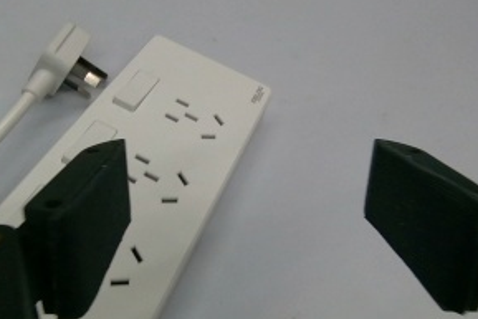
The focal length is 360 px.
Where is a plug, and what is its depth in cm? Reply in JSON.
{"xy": [63, 66], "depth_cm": 19.9}
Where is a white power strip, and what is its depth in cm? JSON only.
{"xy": [179, 104], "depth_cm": 20.8}
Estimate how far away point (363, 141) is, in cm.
25.4
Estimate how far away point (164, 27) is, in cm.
27.4
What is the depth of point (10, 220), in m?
0.16
